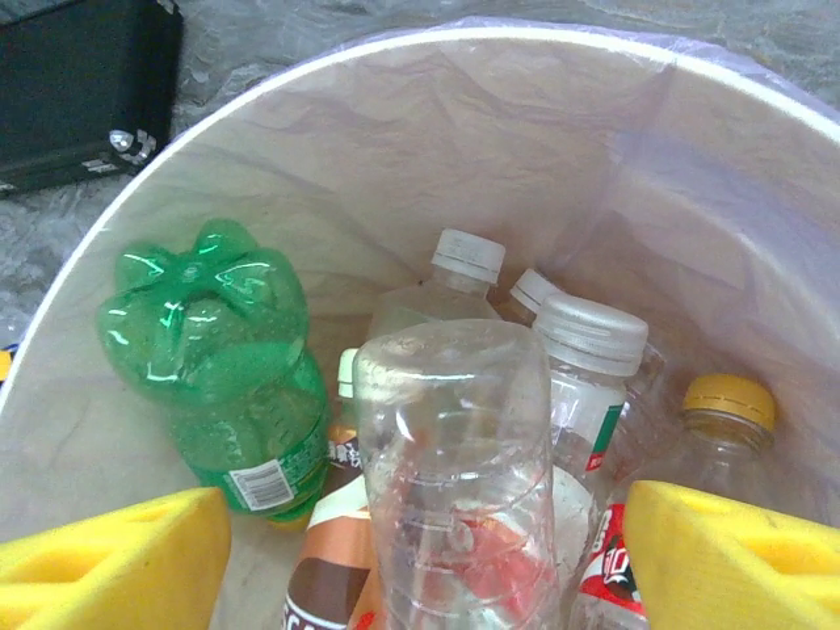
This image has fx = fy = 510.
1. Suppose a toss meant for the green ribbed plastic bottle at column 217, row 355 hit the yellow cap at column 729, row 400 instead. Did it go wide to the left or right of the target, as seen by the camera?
Right
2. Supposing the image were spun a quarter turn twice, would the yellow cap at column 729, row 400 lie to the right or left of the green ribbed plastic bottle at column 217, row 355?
Left
